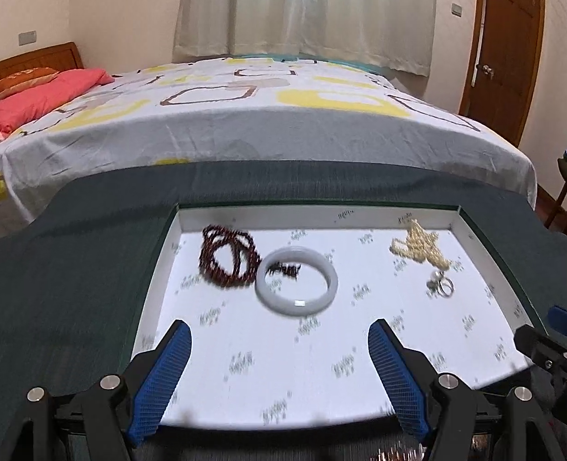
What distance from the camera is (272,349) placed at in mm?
191

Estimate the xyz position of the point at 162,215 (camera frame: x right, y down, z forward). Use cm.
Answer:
(-14.8, -1.9, 32.5)

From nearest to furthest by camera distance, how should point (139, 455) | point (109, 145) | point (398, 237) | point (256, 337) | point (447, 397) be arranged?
1. point (447, 397)
2. point (139, 455)
3. point (256, 337)
4. point (398, 237)
5. point (109, 145)

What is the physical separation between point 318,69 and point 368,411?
1.326m

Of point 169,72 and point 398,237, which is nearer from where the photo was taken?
point 398,237

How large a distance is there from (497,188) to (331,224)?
457 mm

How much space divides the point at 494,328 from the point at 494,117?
2408 mm

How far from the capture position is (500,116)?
1.717 metres

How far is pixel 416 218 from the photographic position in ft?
1.001

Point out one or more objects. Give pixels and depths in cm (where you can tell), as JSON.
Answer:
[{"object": "pearl ring", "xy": [442, 285]}, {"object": "door", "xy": [506, 42]}, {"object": "dark cloth table", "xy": [27, 300]}, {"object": "pale jade bangle", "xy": [297, 284]}, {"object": "bed", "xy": [234, 125], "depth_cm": 47.0}, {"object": "white-lined tray", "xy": [170, 249], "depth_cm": 25.2}]

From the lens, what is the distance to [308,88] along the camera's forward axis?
2.122 feet

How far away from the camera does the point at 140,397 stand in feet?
0.204

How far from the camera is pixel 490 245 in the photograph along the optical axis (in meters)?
0.246

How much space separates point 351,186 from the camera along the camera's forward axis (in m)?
0.412

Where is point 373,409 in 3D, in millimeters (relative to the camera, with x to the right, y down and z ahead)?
(61, 117, 155)

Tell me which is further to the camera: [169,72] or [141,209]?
[169,72]

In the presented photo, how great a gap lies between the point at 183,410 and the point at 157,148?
0.455 metres

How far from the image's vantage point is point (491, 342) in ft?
0.623
